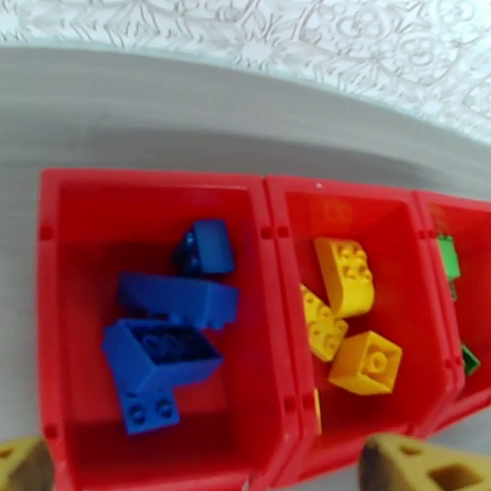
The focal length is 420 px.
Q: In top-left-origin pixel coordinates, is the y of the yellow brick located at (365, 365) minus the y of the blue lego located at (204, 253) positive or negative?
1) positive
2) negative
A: 1)
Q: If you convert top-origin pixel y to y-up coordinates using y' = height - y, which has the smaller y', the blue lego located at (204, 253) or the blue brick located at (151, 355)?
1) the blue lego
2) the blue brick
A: 2)
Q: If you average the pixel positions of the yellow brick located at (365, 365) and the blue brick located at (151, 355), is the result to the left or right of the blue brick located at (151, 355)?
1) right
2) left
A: 1)
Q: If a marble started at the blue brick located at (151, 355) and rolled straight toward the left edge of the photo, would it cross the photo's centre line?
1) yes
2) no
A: 2)
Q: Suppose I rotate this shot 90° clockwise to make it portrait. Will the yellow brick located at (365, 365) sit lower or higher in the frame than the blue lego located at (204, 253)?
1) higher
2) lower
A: 2)
